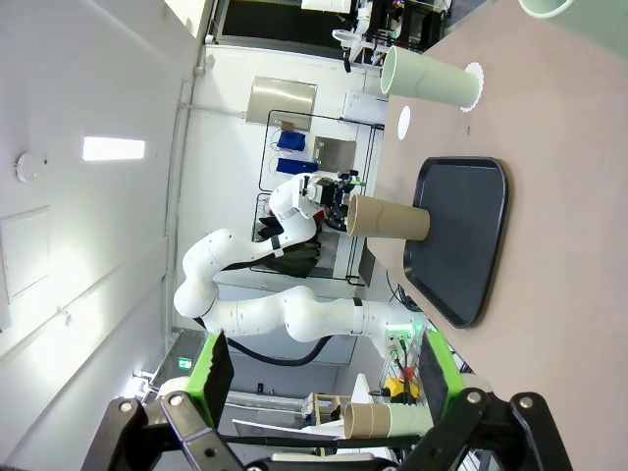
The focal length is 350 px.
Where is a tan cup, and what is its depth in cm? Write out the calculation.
Pixel: (374, 218)
Endpoints: (348, 214), (429, 220)
Size in pixels = sqrt((429 - 348)^2 + (220 - 214)^2) = 81 px
Physical size ≈ 16.8 cm
Distance = focal length * physical size / size in pixels = 350 * 16.8 / 81 = 72.6 cm
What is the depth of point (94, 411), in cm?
272.0
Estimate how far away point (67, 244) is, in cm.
225.2
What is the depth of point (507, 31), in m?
0.423
